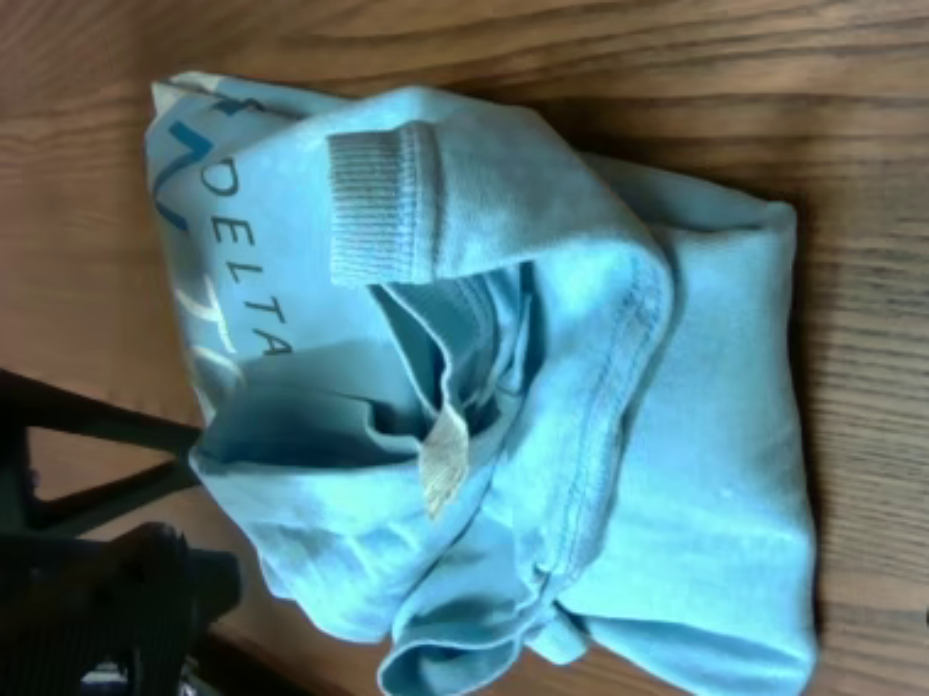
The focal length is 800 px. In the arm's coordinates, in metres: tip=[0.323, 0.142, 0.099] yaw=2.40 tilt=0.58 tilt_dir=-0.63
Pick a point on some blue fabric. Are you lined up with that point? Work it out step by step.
Blue fabric: pixel (481, 305)
Going straight down, the gripper lands at: (837, 242)
Gap right in the picture ~ -0.074 m
Gap up in the picture ~ -0.023 m
Picture right, in the arm's axes = (cos(yaw), sin(yaw)) = (cos(2.40), sin(2.40)) = (-0.737, 0.675)
Picture up, in the arm's axes = (-sin(yaw), cos(yaw)) = (-0.675, -0.737)
Move = gap right * picture right + gap up * picture up = -0.074 * (-0.737, 0.675) + (-0.023) * (-0.675, -0.737) = (0.070, -0.033) m
Goal = tip + move = (0.323, 0.142) + (0.070, -0.033) = (0.393, 0.109) m
Distance to move = sqrt(0.070**2 + (-0.033)**2) = 0.077 m
Lined up (within 0.02 m)? 0.077 >= 0.02, so no
